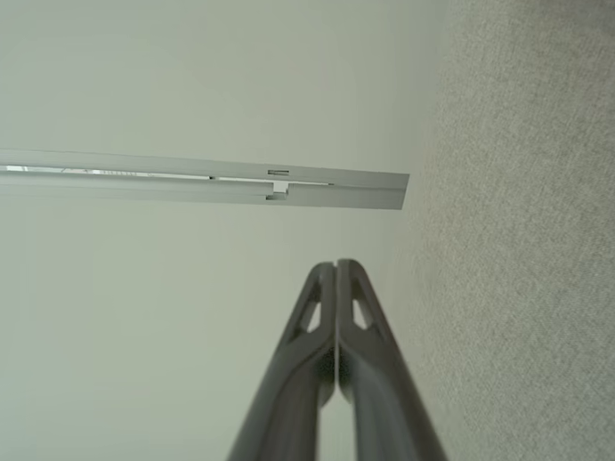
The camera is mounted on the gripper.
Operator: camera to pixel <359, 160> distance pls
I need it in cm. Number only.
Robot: 75.0
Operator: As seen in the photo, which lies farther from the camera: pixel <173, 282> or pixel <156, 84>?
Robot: pixel <173, 282>
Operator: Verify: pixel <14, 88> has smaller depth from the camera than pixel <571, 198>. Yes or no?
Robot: No.
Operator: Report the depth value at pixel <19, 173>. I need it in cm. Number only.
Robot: 74.5
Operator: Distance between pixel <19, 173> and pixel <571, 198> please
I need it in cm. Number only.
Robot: 82.4
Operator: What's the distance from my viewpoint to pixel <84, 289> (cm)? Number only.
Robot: 88.5
